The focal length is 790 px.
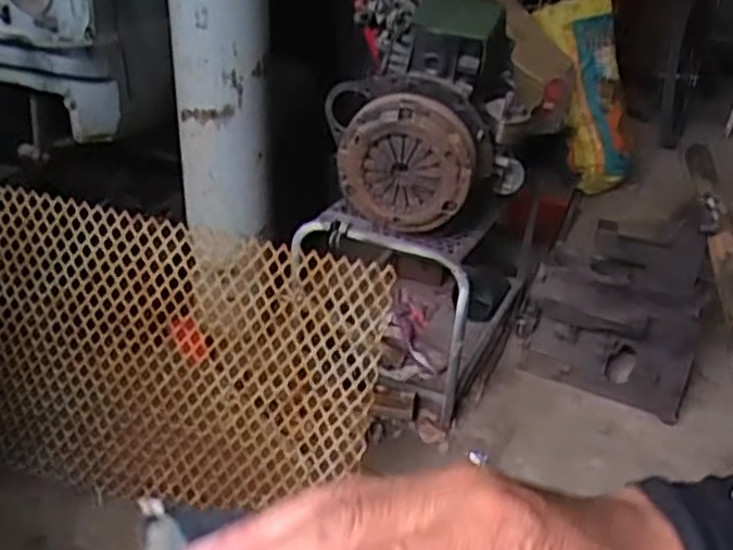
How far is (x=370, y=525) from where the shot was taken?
0.237m

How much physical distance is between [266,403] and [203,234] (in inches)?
14.87

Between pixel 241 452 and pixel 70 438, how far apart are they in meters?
0.397

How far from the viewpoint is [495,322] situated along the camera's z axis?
7.747 ft

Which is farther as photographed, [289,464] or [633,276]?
[633,276]

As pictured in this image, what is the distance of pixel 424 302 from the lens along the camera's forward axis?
95.29 inches

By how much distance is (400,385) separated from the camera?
2.017 meters

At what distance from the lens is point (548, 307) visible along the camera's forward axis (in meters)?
2.168

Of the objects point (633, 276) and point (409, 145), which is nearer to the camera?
point (409, 145)

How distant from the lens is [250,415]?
66.23 inches

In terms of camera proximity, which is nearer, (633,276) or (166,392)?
(166,392)

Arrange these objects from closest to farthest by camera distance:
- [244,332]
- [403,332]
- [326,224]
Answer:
1. [244,332]
2. [326,224]
3. [403,332]

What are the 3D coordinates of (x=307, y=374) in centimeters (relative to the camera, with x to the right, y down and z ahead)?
(-12.1, 20.6, 164.5)

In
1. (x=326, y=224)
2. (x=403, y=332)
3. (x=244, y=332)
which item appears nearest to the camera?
(x=244, y=332)

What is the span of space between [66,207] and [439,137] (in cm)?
81.0

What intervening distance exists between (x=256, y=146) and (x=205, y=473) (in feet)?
2.658

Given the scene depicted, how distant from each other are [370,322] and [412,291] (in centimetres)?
85.5

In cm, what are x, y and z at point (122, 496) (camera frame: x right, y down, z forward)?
(-53.3, 48.3, 175.2)

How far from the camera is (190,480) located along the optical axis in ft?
5.619

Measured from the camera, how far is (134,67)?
7.162 ft

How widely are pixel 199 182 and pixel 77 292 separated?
0.479m

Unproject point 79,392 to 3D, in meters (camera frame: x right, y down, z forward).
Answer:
(-0.627, 0.258, 1.762)

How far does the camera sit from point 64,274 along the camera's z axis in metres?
1.751
